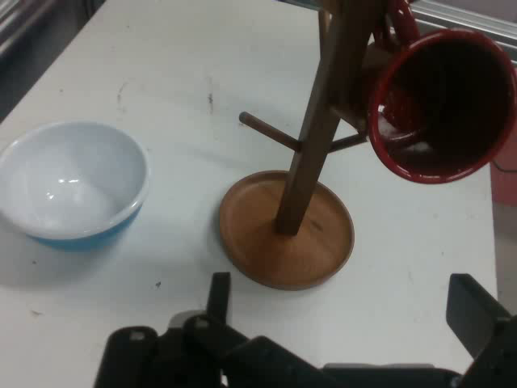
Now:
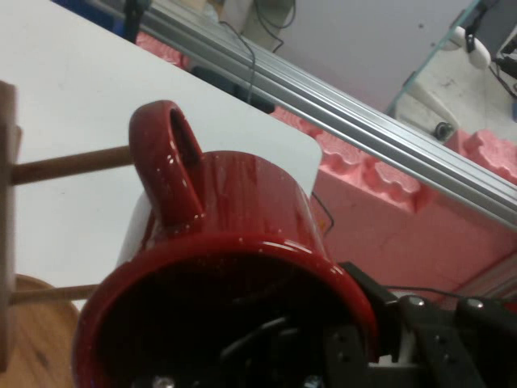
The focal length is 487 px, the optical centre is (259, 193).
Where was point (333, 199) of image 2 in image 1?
hidden
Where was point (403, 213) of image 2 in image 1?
out of view
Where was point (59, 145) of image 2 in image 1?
[270, 87]
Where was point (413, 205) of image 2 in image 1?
out of view
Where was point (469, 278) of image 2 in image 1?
out of view
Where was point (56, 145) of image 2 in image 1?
[267, 86]
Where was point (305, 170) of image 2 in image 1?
hidden
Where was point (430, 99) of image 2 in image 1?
out of view
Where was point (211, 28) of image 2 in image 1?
out of view
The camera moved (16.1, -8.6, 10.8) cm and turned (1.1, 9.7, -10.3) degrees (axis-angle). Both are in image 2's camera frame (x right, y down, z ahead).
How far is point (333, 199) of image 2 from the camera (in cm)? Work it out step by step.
Match in image 1: hidden, so can't triangulate
Depth by eye ~ 115.2 cm
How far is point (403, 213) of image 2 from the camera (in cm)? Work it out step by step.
Match in image 1: out of view, so can't triangulate
Depth by eye ~ 113.3 cm
